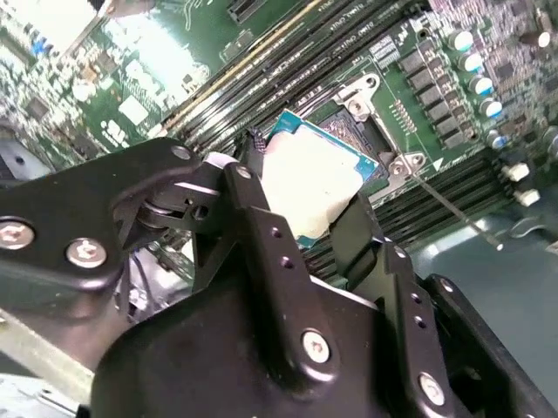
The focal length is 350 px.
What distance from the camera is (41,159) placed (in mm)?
220

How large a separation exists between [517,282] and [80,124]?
0.869 ft

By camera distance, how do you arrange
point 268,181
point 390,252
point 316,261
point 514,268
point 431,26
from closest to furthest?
1. point 390,252
2. point 268,181
3. point 431,26
4. point 514,268
5. point 316,261

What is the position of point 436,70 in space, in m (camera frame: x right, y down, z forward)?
(0.083, -0.071, 0.178)

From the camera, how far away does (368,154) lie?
0.664 ft

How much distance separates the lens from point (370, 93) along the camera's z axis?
0.607 feet

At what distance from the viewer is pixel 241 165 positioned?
0.11 m

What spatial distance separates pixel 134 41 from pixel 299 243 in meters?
0.14

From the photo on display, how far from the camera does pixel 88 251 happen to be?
61 millimetres

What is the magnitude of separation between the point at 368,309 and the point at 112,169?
7.3 cm

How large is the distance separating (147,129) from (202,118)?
3.6 cm

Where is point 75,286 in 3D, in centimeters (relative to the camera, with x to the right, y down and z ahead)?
(-3.3, 1.3, 5.5)

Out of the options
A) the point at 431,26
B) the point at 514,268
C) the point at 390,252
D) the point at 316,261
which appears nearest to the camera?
the point at 390,252

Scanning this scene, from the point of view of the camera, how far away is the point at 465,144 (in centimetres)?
20.0

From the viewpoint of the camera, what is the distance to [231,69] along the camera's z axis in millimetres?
182

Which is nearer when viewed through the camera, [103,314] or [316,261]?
[103,314]

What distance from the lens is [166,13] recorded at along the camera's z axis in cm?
17.1

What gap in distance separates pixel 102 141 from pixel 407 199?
0.19 meters

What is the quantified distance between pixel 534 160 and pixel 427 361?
188 millimetres

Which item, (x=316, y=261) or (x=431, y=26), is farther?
(x=316, y=261)

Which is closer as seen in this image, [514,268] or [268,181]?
[268,181]

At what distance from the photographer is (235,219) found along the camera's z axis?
92 mm

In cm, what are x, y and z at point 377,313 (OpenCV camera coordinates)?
(2.6, 2.8, 9.0)
